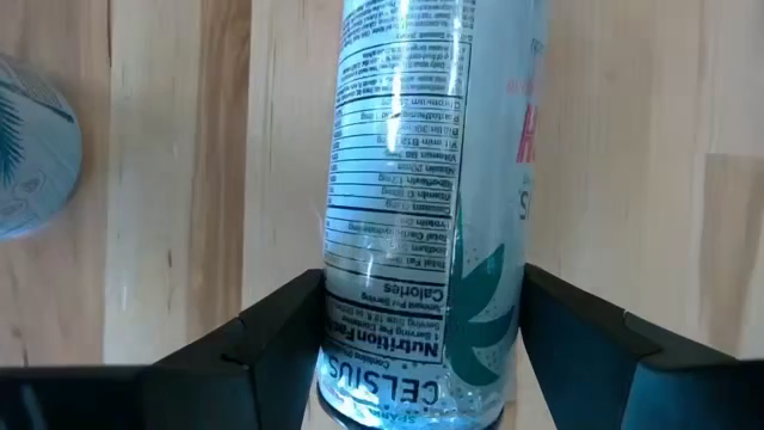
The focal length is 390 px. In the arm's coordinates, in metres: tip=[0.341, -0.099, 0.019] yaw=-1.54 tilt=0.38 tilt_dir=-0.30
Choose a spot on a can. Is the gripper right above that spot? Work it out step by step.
Can: pixel (427, 196)
Where the gripper would land: (420, 285)
Gap right in the picture ≈ -0.005 m
Gap up in the picture ≈ 0.023 m
Picture right, in the arm's axes = (cos(yaw), sin(yaw)) = (cos(-1.54), sin(-1.54)) = (0.031, -1.000)
Picture up, in the arm's axes = (-sin(yaw), cos(yaw)) = (1.000, 0.031)
Move = gap right × picture right + gap up × picture up = -0.005 × (0.031, -1.000) + 0.023 × (1.000, 0.031) = (0.023, 0.006) m
Goal = tip + move = (0.341, -0.099) + (0.023, 0.006) = (0.364, -0.093) m
Distance to move = √(0.023² + 0.006²) = 0.024 m
Lined up (within 0.02 m)? 0.024 ≥ 0.02, so no
